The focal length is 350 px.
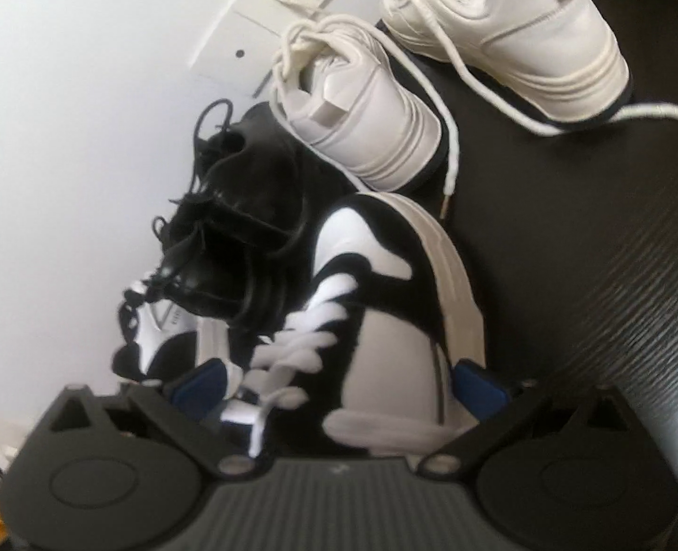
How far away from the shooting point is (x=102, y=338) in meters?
0.559

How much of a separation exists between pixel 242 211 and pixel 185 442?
18.9 cm

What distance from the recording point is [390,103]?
208 millimetres

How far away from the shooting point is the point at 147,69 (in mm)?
306

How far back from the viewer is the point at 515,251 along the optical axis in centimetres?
19.3

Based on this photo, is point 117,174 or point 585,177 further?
point 117,174

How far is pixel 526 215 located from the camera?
190 mm

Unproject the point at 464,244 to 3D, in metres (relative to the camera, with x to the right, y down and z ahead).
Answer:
(0.082, -0.020, 0.220)

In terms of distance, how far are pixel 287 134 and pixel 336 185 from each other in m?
0.063

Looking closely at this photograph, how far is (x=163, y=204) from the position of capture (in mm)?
444

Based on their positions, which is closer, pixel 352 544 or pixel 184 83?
pixel 352 544

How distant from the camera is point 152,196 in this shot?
43.2cm

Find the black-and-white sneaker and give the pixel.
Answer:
(395, 297)

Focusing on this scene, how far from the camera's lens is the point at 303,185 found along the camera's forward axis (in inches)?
10.28

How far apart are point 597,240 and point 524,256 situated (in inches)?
1.87

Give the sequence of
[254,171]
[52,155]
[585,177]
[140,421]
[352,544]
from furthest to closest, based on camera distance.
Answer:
[52,155]
[254,171]
[585,177]
[140,421]
[352,544]

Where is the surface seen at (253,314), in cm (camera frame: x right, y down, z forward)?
(-7.5, 3.4, 29.6)

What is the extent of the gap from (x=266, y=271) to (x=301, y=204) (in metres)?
0.075
